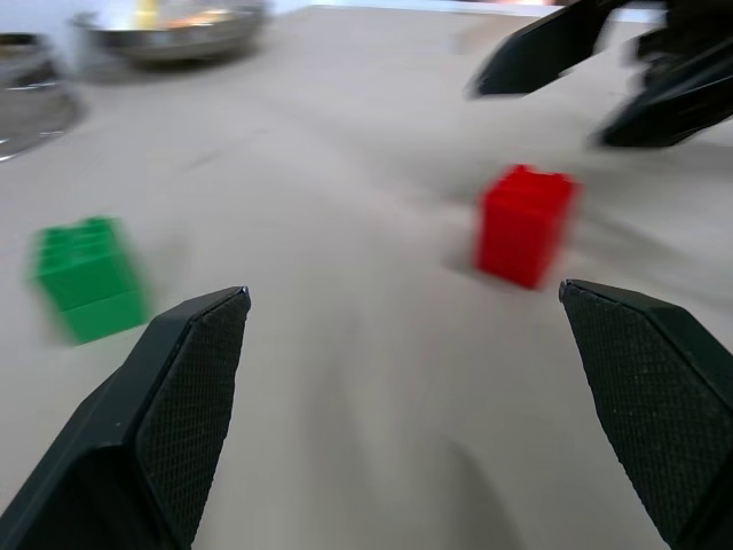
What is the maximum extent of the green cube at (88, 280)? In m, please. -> Approx. 0.046 m
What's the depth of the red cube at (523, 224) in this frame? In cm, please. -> Approx. 17.5 cm
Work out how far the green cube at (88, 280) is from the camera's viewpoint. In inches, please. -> Approx. 6.5 in
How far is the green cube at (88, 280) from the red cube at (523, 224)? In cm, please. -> Approx. 16.5 cm
